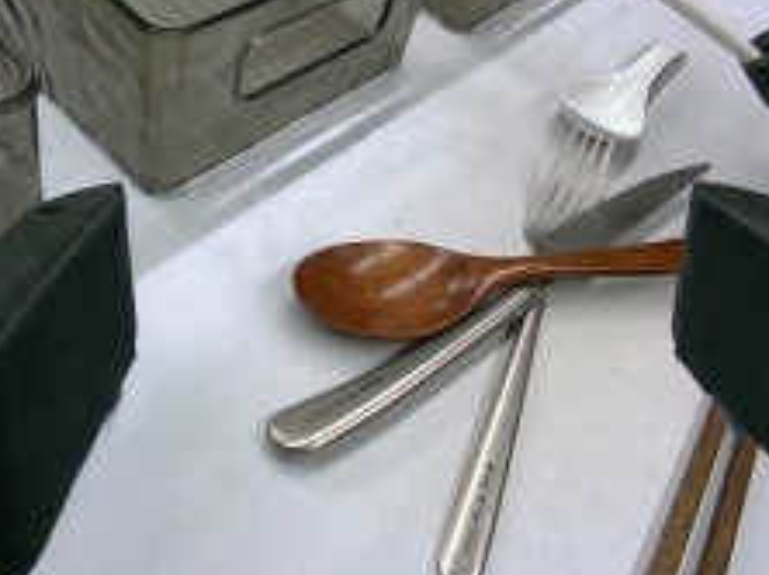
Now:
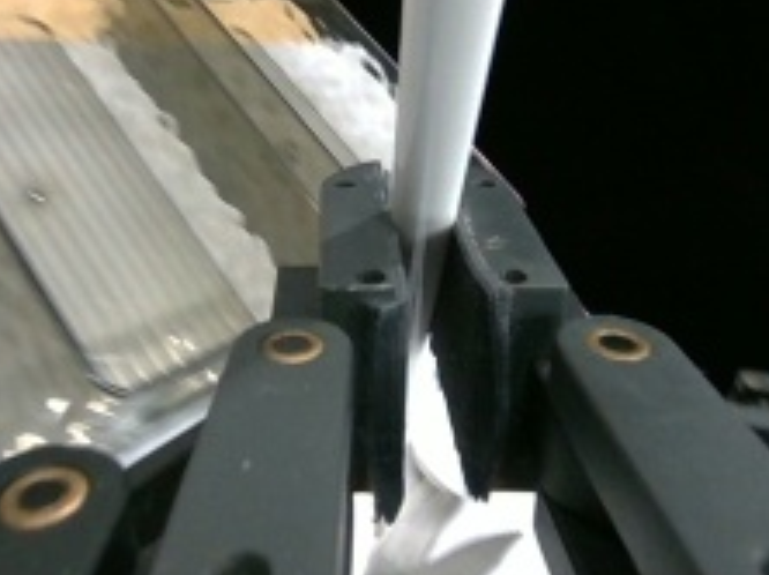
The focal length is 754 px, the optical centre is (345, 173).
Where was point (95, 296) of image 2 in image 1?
hidden
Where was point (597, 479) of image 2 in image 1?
on the gripper
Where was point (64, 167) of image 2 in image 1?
out of view
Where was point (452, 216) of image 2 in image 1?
moved
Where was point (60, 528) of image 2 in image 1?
on the gripper
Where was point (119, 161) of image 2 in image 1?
out of view
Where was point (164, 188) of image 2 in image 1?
out of view
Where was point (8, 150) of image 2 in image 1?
out of view
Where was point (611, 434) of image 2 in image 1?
on the gripper
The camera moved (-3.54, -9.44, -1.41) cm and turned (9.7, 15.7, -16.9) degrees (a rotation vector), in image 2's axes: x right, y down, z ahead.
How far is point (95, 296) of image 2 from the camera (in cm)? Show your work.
Same point in image 1: hidden, so can't triangulate
Depth by eye ≈ 33.9 cm
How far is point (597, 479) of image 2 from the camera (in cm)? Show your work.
Same point in image 1: it moves with the camera, so can't triangulate
Depth by eye ≈ 6.0 cm
